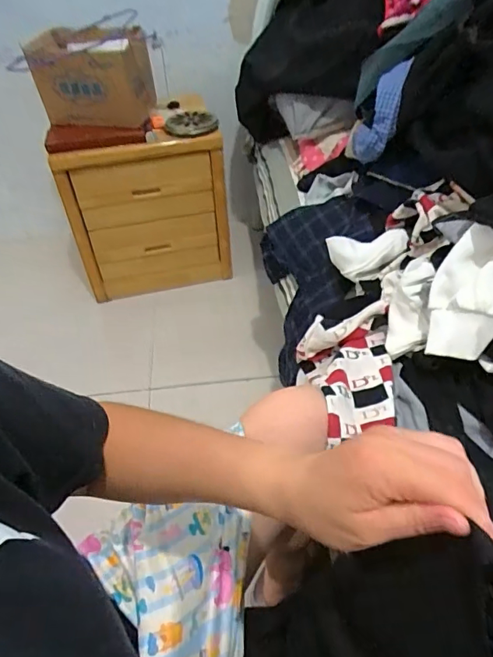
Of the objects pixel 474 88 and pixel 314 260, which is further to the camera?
pixel 314 260

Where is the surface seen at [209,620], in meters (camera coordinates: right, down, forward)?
(-0.035, 0.272, 0.429)

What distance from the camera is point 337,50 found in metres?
0.951

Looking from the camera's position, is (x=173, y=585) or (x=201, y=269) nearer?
(x=173, y=585)

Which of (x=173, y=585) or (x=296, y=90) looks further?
(x=296, y=90)

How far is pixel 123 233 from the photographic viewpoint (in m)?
1.351

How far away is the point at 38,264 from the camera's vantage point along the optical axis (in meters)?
1.794

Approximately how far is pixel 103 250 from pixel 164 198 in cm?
26.6

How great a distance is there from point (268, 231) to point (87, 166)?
559mm

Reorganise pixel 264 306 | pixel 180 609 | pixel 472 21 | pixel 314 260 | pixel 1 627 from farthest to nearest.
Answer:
1. pixel 264 306
2. pixel 314 260
3. pixel 472 21
4. pixel 180 609
5. pixel 1 627

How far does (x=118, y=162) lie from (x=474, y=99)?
2.900 feet

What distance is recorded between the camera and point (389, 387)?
61.9 cm

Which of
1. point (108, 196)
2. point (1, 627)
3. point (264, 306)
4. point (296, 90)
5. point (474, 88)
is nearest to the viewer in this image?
point (1, 627)

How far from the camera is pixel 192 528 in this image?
1.638ft

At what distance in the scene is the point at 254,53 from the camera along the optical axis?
1.003 metres

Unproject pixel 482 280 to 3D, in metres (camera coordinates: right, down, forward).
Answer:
(0.292, -0.059, 0.569)

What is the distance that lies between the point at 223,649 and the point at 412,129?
0.711m

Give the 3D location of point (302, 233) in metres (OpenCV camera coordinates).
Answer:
(0.111, -0.189, 0.918)

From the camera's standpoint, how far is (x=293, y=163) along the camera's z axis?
1181 millimetres

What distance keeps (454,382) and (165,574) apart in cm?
42.5

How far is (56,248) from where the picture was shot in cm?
175.6

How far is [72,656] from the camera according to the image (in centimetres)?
25.4

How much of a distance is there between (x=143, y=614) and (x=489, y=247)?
1.853ft
